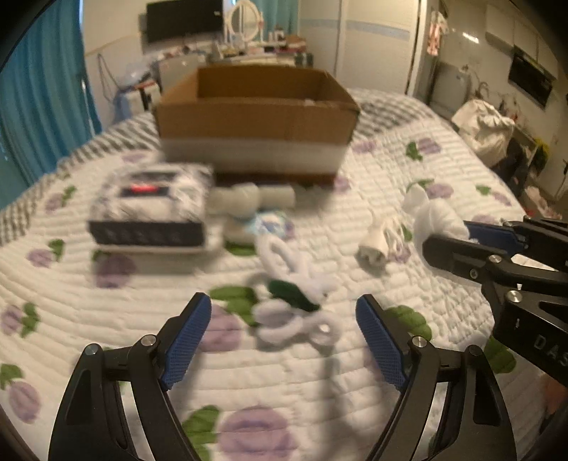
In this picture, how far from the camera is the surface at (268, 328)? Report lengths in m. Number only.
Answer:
0.134
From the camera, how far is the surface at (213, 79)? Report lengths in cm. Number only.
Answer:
28.0
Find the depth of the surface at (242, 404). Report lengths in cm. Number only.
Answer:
10.5
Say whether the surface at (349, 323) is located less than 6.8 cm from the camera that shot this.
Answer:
Nope.
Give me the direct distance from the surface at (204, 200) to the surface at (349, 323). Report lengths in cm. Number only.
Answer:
14.8
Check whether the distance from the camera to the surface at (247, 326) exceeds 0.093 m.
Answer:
Yep.
